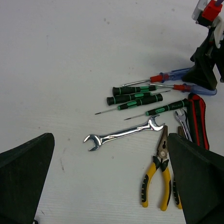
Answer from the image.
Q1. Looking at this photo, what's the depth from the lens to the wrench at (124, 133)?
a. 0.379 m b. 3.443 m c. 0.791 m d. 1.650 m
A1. a. 0.379 m

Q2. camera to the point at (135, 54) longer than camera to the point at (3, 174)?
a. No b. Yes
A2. b. Yes

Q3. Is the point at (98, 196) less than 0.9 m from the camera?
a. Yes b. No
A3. a. Yes

